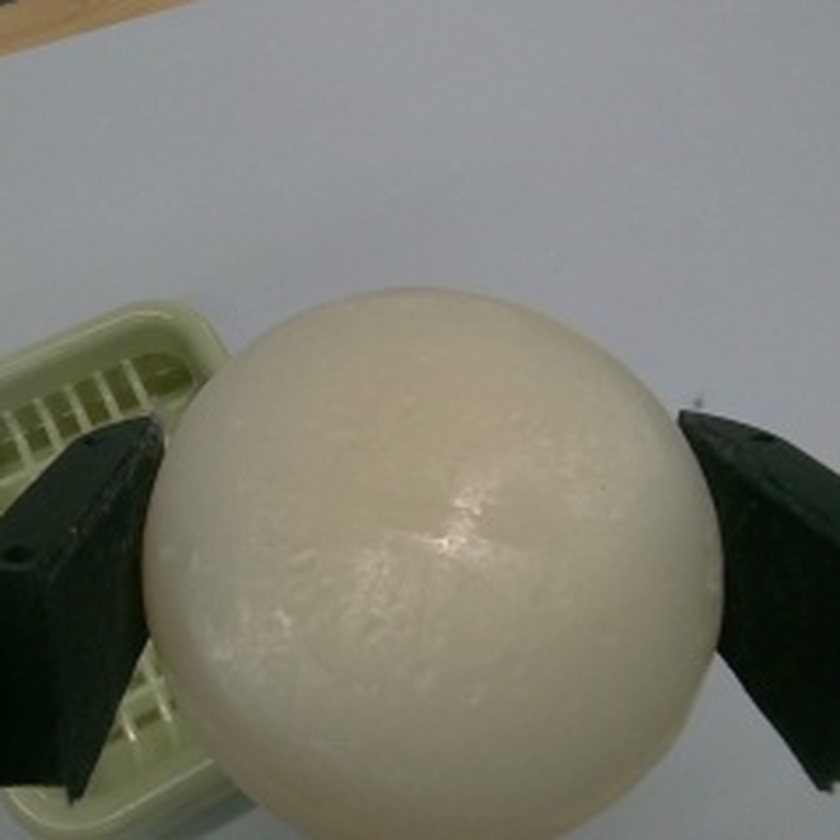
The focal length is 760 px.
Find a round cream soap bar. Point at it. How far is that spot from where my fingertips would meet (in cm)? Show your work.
Where the fingertips would meet: at (408, 463), depth ≈ 11.2 cm
Round cream soap bar: at (435, 544), depth ≈ 7.2 cm
Forward = object depth − fingertip depth = 7.2 − 11.2 = -4.0 cm
Right of the fingertips ≈ -0.1 cm
Down from the fingertips ≈ 0.5 cm
Straight-line distance = √(forward² + right² + down²) = √((-4.0)² + (-0.1)² + 0.5²) = 4.0 cm
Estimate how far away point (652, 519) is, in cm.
7.7
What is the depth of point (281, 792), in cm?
7.0
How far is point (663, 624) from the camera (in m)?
0.07
